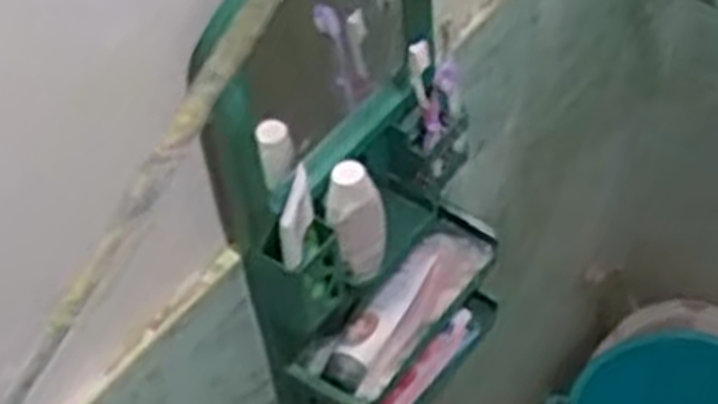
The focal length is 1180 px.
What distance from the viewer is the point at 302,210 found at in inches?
38.27

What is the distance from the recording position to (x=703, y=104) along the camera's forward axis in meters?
1.739

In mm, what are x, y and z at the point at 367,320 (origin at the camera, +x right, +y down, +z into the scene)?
(9, 112, 1137)

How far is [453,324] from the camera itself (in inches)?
50.12

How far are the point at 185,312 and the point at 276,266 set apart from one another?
0.264 feet

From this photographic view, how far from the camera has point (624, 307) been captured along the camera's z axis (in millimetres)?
2012

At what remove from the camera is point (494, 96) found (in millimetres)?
1400

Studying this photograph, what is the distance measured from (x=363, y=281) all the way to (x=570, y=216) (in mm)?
846

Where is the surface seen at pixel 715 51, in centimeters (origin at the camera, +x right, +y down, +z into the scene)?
(51.7, -21.7, 166.1)

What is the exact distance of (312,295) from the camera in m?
1.038

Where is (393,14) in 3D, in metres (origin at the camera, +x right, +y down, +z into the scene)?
(0.031, -0.172, 1.076)

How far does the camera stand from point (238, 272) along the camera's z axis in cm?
102.7

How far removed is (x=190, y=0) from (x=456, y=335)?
1.951 feet

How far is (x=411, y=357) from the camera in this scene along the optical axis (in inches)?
46.76

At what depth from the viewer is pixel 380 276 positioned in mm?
1102
